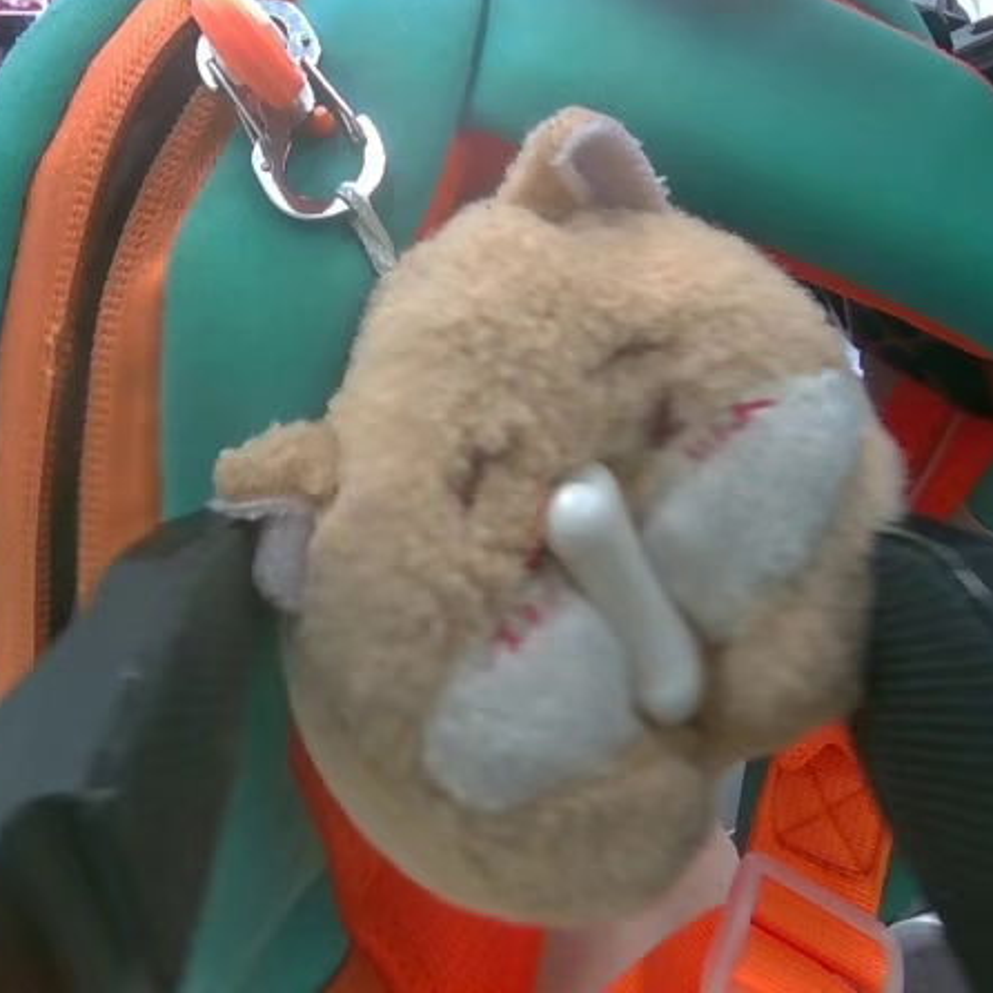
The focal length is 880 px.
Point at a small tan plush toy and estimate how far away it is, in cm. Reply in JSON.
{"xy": [571, 526], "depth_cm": 7.9}
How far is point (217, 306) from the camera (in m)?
0.099
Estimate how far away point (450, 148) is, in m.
0.108
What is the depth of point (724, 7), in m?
0.117
